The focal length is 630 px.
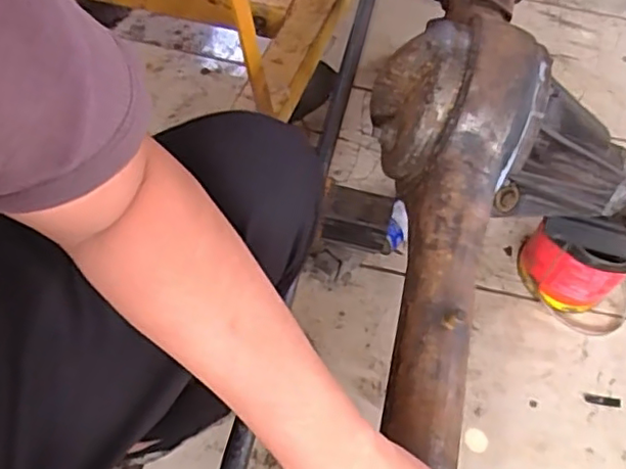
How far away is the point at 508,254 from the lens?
1.04m

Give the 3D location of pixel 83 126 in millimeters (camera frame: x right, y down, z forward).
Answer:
(-103, -49, 290)

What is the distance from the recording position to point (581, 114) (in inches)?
29.38

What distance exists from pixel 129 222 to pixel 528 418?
712mm

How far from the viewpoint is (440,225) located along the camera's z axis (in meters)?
0.66

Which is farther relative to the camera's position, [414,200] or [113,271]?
[414,200]

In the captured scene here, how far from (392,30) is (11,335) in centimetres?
106.5

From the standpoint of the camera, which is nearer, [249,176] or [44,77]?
[44,77]

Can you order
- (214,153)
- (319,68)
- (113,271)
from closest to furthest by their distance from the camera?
(113,271) → (214,153) → (319,68)

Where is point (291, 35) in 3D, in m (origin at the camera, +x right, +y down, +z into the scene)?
(-0.034, -0.325, 1.020)

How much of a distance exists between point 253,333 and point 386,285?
2.012 ft

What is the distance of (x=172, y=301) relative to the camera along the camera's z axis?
396mm

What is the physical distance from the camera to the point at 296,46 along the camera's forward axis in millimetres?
1008

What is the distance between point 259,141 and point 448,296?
25.2cm

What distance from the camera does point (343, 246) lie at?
930 millimetres

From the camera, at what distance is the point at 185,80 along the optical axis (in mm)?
1162

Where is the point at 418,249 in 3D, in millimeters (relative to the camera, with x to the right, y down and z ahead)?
(114, 16, 665)

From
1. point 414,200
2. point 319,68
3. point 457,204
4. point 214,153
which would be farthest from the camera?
point 319,68

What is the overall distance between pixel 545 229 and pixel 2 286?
0.70 m

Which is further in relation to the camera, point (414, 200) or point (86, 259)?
point (414, 200)

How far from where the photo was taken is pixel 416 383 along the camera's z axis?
58.2cm

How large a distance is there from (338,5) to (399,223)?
407 millimetres

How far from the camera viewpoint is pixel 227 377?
0.41 metres
